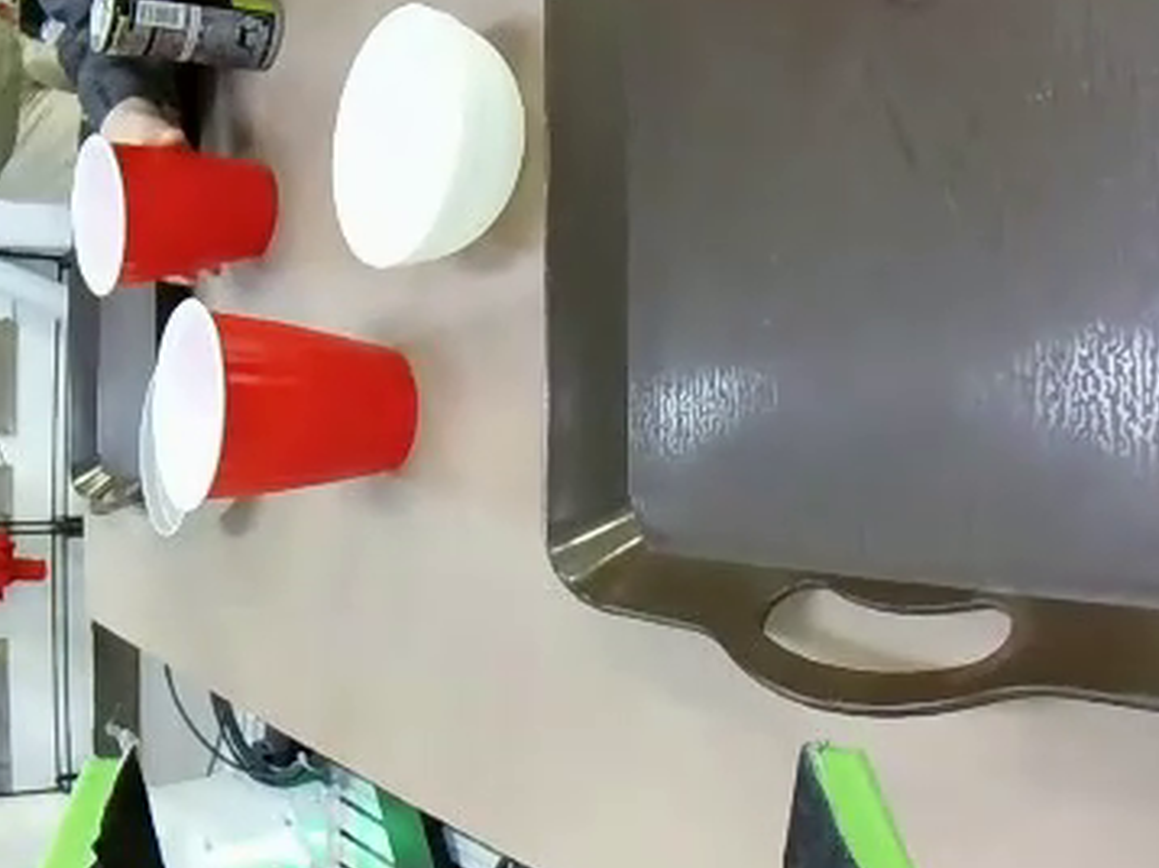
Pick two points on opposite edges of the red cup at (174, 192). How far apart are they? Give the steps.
Real size ≈ 8.0 cm
Opposite edges: (174, 147), (174, 276)
Size in pixels = 276 - 147 = 129 px
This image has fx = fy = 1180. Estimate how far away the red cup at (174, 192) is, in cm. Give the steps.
Distance from the camera = focal length * real size / size in pixels = 1180 * 8.0 / 129 = 73.2 cm
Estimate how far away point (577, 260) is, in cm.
42.9
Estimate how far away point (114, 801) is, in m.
0.123
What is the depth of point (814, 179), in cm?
34.9
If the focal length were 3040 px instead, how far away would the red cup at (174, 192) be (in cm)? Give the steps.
Distance from the camera = focal length * real size / size in pixels = 3040 * 8.0 / 129 = 188.5 cm
